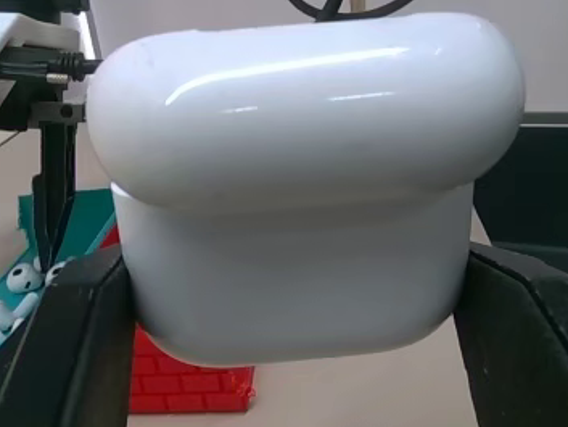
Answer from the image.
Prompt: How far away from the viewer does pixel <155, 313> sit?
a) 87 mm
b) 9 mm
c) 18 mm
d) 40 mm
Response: a) 87 mm

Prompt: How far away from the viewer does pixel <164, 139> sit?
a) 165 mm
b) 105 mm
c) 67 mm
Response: c) 67 mm

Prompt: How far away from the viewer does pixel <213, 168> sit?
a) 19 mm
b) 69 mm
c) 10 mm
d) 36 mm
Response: b) 69 mm

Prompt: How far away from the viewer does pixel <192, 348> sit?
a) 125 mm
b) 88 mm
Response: b) 88 mm

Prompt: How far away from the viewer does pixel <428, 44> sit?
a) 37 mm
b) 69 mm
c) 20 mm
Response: b) 69 mm

